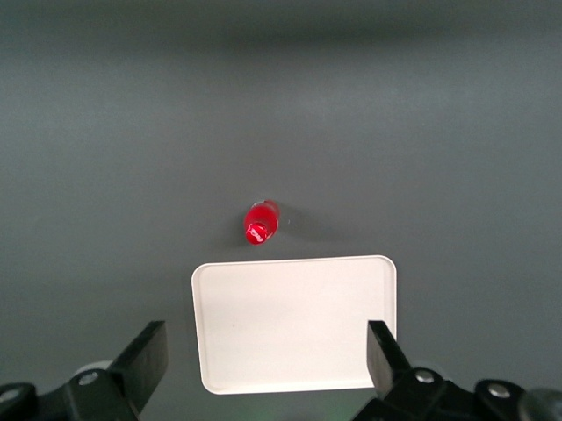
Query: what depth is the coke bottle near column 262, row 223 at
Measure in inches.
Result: ~18.6 inches
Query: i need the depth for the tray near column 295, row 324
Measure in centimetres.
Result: ~64.6 centimetres
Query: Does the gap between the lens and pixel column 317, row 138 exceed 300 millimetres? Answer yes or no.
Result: yes
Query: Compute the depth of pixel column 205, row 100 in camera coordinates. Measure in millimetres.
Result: ~596 millimetres
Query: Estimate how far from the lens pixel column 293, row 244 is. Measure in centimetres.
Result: ~62.9 centimetres
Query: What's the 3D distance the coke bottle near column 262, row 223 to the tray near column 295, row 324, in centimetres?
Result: ~27.1 centimetres
